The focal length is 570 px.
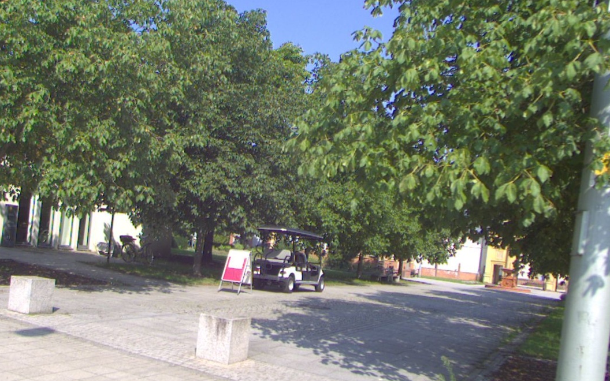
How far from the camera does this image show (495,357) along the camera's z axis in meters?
9.49

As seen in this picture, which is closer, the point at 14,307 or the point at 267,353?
the point at 267,353

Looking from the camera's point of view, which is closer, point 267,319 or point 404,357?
point 404,357

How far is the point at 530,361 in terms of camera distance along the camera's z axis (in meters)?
9.79

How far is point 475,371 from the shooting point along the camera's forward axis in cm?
798

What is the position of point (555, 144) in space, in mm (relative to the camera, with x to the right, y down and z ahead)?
(2109, -355, 5218)

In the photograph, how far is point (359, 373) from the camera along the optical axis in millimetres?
6822

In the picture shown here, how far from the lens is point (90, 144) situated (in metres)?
11.4

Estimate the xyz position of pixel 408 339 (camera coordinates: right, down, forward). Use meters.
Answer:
(1.84, 2.59, 10.35)

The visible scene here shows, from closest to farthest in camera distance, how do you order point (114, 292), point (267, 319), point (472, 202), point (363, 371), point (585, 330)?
point (585, 330)
point (472, 202)
point (363, 371)
point (267, 319)
point (114, 292)

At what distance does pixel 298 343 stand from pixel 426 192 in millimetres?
3468

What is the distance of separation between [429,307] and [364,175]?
41.8ft

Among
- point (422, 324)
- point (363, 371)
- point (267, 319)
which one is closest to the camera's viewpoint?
point (363, 371)

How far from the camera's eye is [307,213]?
2323 cm

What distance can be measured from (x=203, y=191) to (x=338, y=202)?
892 centimetres

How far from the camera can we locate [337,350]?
321 inches

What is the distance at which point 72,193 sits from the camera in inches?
378

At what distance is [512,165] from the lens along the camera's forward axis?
16.4 ft

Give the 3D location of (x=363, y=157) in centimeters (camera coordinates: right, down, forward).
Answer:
(61, -34, 637)

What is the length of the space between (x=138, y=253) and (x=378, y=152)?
55.2 feet

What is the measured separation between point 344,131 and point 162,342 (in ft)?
11.3

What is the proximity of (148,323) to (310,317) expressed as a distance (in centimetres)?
406

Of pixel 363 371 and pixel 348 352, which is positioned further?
pixel 348 352
